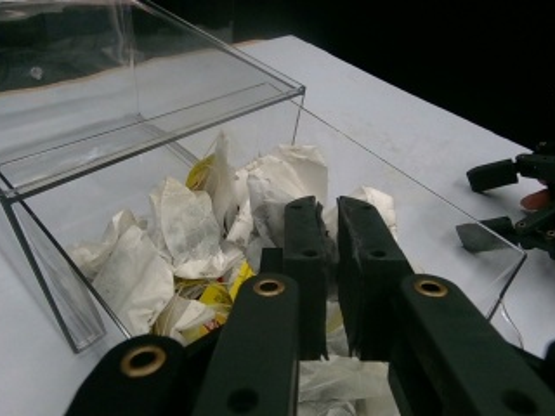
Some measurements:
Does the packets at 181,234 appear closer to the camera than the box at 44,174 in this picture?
No
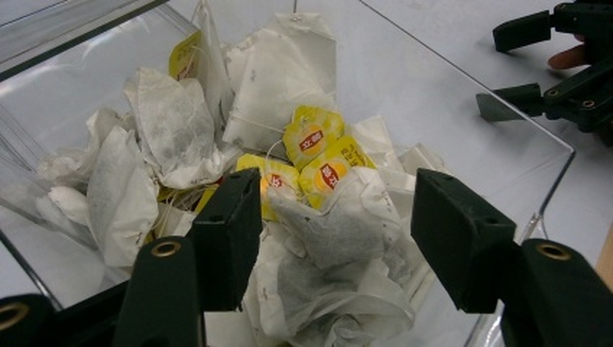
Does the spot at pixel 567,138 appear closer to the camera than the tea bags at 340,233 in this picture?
No
